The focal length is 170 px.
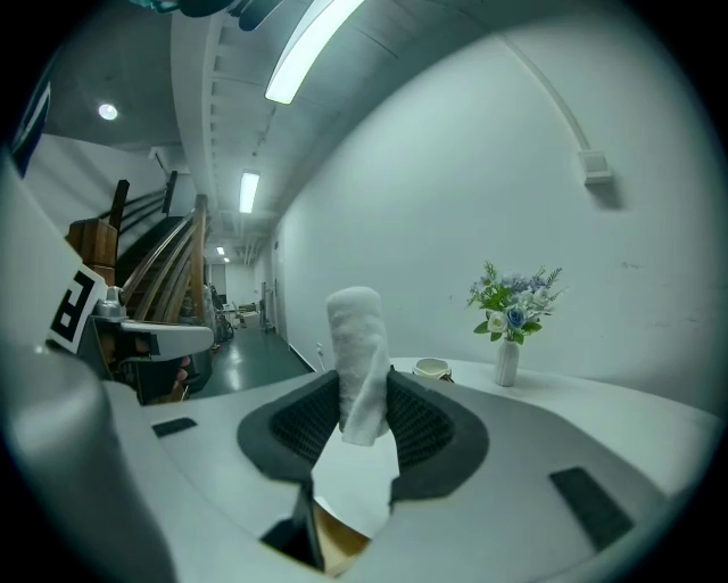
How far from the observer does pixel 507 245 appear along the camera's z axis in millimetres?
434

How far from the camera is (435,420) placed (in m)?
0.062

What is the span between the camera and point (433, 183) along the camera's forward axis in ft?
1.988

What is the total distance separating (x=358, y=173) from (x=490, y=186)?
808 mm

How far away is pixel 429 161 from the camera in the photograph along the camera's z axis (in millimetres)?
607

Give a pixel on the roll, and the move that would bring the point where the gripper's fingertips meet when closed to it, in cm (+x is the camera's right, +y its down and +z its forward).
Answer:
(357,354), offset (0.3, -1.3, -0.2)

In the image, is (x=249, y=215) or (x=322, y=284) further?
(x=249, y=215)

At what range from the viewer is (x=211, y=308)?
220.6cm

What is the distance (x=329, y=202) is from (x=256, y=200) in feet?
6.885

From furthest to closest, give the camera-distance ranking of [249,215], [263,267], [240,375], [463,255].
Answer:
[263,267] > [249,215] > [240,375] > [463,255]

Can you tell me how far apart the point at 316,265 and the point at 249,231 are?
2.951 meters

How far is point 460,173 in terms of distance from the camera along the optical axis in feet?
1.701

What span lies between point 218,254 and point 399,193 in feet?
14.175

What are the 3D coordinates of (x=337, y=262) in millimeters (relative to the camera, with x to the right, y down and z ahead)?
(-189, -199, 1218)

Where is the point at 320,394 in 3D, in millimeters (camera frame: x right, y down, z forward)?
(-24, 58, 86)

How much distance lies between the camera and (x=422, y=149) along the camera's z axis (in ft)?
2.043

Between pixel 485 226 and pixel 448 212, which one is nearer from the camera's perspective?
pixel 485 226

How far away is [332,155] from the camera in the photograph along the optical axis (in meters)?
1.254
